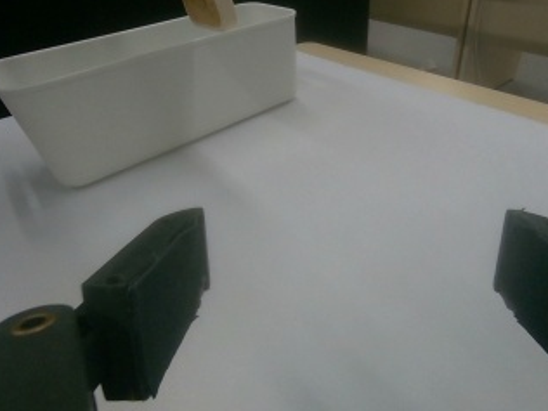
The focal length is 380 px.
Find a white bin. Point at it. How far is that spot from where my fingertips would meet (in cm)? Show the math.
Where the fingertips would meet: at (346, 224), depth ≈ 11.2 cm
White bin: at (148, 91), depth ≈ 32.5 cm
Ahead = object depth − fingertip depth = 32.5 − 11.2 = 21.3 cm
Right of the fingertips ≈ -15.5 cm
Down from the fingertips ≈ -10.3 cm
Straight-line distance = √(ahead² + right² + down²) = √(21.3² + (-15.5)² + (-10.3)²) = 28.3 cm
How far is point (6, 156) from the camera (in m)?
0.379
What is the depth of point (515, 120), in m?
0.381
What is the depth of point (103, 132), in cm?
31.6
